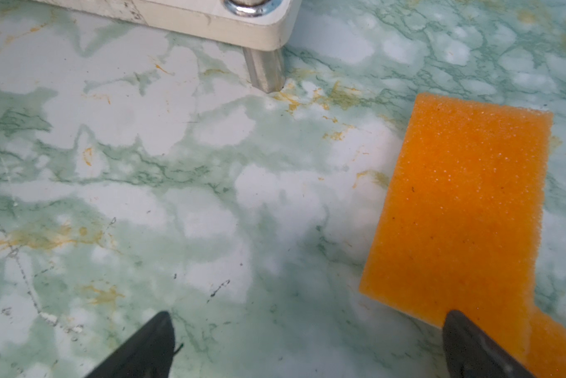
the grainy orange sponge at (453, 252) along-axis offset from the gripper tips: 3.9 centimetres
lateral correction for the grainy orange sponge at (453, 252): Right
